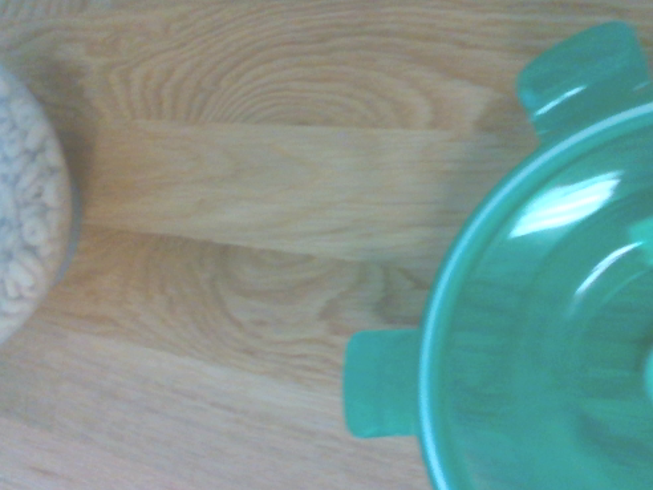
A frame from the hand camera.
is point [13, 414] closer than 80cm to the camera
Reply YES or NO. YES
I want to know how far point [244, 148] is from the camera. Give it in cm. 33.9cm
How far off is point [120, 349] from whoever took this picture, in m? 0.368m
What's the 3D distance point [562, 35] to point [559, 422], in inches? 5.0in
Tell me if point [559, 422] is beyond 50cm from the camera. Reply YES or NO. NO
